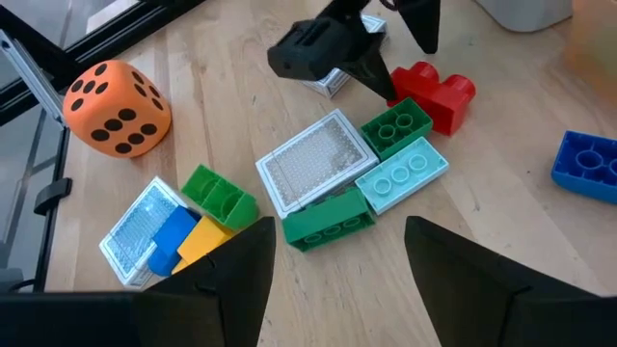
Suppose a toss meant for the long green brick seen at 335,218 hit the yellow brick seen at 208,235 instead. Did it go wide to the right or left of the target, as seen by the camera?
left
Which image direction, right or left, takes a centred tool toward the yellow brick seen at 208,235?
left
